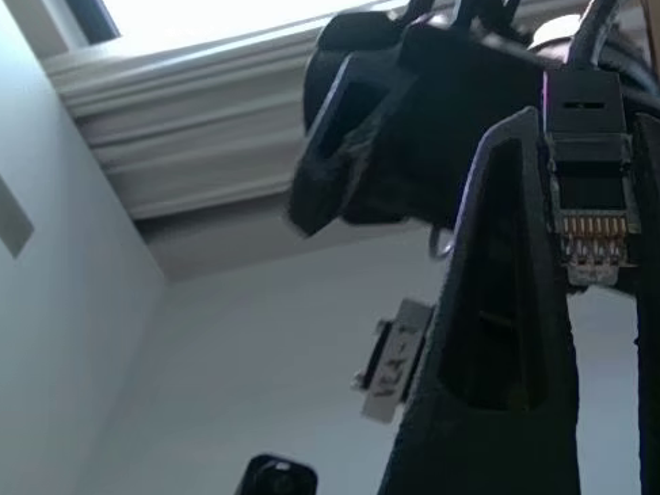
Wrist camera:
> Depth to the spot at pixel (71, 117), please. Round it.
294 cm
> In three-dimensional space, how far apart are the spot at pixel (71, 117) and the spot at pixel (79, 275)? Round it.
50 cm
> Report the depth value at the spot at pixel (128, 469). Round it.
268 cm
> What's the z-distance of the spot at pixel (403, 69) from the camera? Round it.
22 cm
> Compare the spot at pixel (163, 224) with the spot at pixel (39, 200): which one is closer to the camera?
the spot at pixel (39, 200)
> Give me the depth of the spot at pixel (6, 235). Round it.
259 cm
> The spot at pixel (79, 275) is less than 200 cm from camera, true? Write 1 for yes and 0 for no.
0
